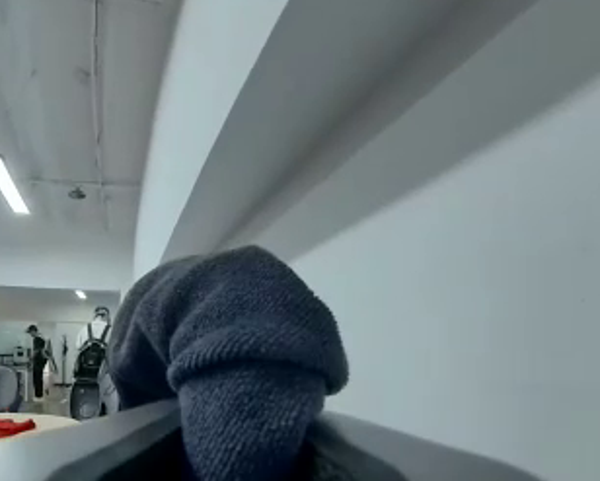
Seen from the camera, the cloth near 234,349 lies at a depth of 6.8 cm.
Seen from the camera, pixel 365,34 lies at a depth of 28.5 cm.
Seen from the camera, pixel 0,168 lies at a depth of 186.4 cm.
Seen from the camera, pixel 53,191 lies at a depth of 276.2 cm.
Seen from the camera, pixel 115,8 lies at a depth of 130.2 cm.
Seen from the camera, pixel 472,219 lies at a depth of 28.3 cm.
